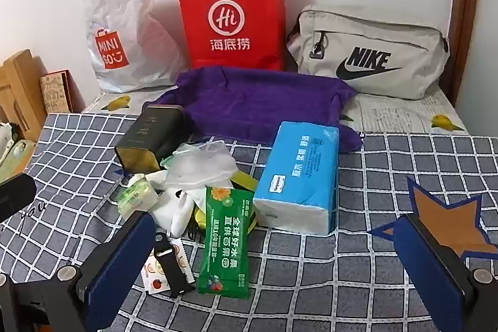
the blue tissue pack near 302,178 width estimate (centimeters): 9
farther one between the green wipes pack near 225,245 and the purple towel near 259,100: purple towel
